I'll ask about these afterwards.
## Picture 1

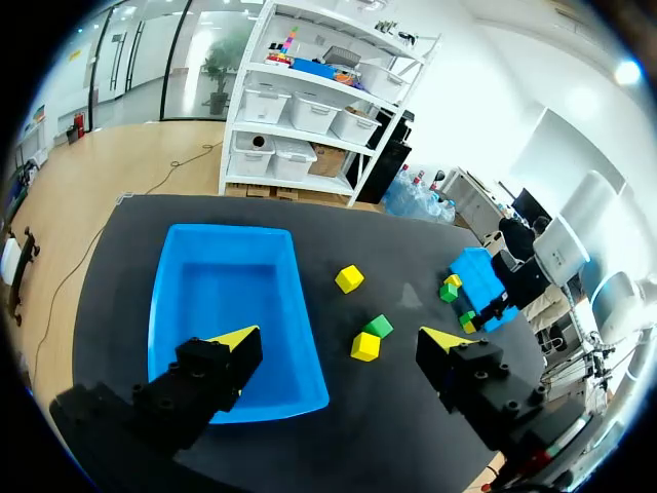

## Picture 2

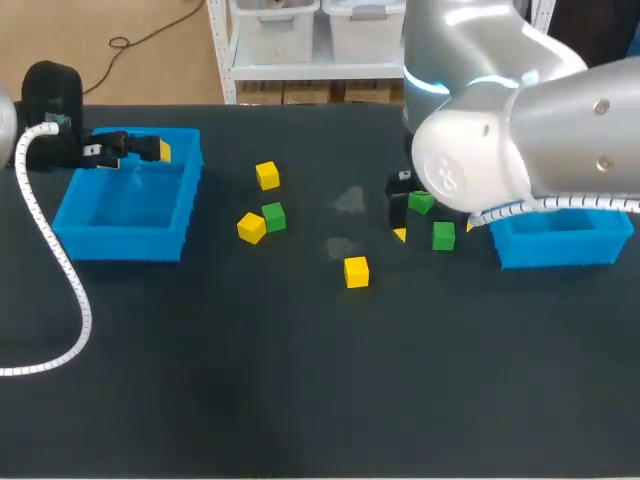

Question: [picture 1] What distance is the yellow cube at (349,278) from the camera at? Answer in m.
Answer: 0.34

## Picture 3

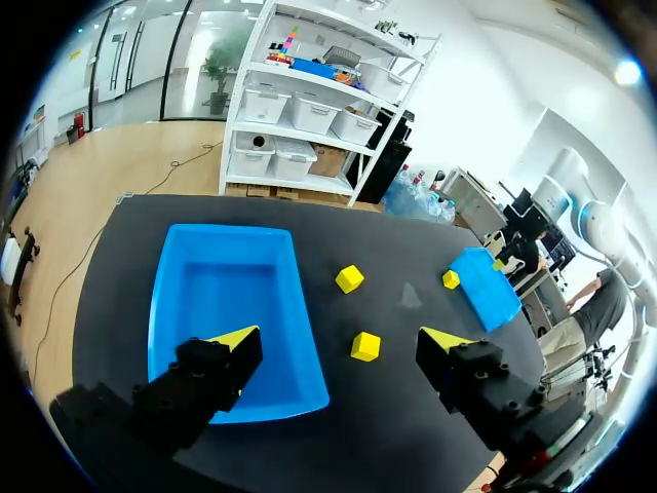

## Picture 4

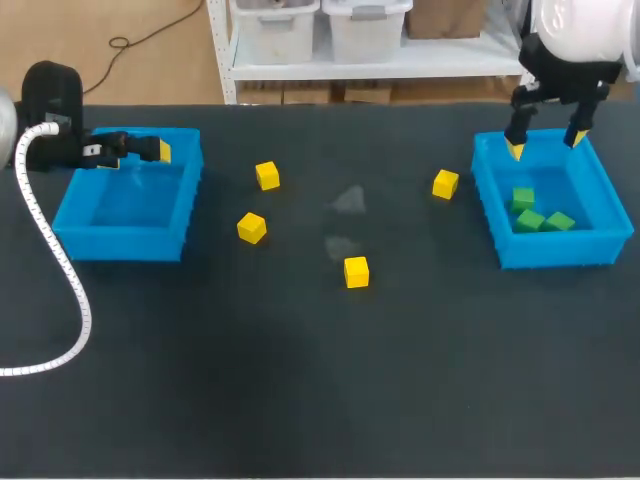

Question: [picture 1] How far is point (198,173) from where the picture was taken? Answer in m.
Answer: 1.42

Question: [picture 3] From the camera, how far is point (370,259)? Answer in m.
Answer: 0.43

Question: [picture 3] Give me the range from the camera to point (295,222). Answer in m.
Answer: 0.42

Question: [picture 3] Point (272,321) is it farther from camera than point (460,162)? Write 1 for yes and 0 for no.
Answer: 0

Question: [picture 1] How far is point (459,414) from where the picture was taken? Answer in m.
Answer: 0.26

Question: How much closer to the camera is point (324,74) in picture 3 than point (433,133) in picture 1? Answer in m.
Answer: 1.07

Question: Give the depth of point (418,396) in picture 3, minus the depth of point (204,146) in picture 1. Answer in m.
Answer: -1.42

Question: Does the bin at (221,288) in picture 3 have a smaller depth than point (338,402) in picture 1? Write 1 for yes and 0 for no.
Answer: 0

